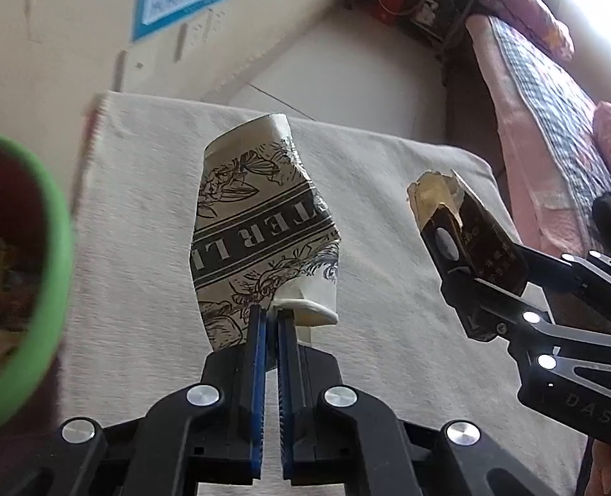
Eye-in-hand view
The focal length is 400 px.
Prompt: I want to know how far the surface at column 466, row 230 is from the crushed black-and-white paper cup at column 263, row 234. Measure in cm.
Response: 11.4

Prompt: Do you think the crushed black-and-white paper cup at column 263, row 234 or the towel-covered table at column 155, row 279 is closer to the camera?
Response: crushed black-and-white paper cup

Prompt: Calculate the distance from the surface at column 516, row 262 to the towel-covered table at column 155, row 279. Measure in cm.
Response: 23.6

Prompt: Along the viewing direction, how far away is the surface at column 504, row 242? Measure in cm.
Response: 19.3

Prompt: Which sits in front relative to the camera, the surface at column 120, row 201 or the surface at column 466, row 230?
Response: surface at column 466, row 230

Prompt: Kindly provide the distance between the surface at column 504, row 242 and the surface at column 473, row 81. Measure in cm.
Response: 157.8

Prompt: Range to the surface at column 141, row 47? Measure in cm.
Response: 52.3

